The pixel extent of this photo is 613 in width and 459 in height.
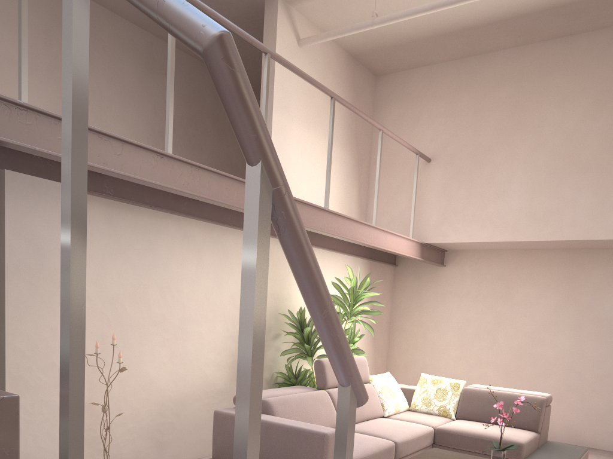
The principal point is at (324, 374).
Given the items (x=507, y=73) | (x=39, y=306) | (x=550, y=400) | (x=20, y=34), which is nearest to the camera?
(x=20, y=34)

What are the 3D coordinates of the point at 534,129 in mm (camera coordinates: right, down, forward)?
(2200, -2563, 5685)

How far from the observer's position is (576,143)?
216 inches

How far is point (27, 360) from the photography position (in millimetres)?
3244

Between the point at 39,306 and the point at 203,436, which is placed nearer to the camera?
the point at 39,306

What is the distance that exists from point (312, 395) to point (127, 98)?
3.98 m

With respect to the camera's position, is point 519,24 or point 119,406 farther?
point 519,24

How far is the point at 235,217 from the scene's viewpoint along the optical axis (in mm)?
4780

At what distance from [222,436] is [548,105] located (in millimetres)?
4749

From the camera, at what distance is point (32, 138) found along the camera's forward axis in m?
2.62

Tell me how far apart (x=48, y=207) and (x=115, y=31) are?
351 cm

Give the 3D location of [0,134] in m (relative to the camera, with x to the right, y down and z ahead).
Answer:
(-1.50, -1.11, 2.50)

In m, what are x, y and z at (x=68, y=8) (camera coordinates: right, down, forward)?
(-0.42, -0.60, 0.89)

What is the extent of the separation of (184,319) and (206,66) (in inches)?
151

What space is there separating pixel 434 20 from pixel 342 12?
913 millimetres

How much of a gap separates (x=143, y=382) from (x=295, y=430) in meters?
1.41

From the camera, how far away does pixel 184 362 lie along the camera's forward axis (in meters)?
4.51

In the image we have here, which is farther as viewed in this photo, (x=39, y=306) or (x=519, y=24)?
(x=519, y=24)

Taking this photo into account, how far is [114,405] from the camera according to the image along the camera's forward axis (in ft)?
13.1

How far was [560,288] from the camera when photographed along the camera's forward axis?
20.6ft

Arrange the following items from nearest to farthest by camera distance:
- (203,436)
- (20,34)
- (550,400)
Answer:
1. (20,34)
2. (203,436)
3. (550,400)

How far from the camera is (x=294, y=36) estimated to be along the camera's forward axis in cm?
532

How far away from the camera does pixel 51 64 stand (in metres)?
5.11
